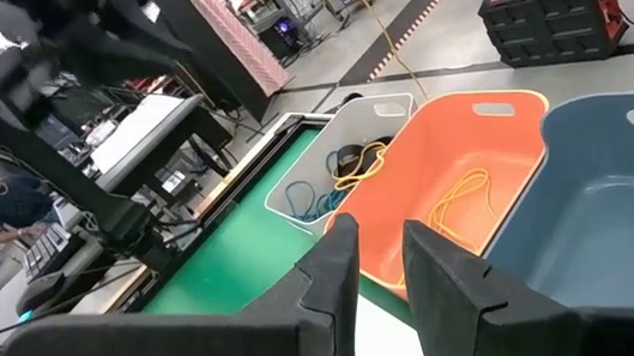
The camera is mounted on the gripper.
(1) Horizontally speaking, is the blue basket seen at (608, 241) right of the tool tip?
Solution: yes
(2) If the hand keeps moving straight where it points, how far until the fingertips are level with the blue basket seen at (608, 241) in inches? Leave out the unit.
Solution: 5.8
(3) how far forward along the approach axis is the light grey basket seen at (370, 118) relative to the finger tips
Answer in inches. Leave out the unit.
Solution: 17.2
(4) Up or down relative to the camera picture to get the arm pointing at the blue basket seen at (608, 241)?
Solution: down
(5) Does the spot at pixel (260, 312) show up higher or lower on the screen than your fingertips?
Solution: lower
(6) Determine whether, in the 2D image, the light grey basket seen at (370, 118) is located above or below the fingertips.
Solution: above
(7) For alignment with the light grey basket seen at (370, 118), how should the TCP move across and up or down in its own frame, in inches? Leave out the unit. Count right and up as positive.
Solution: [1.1, -2.8]
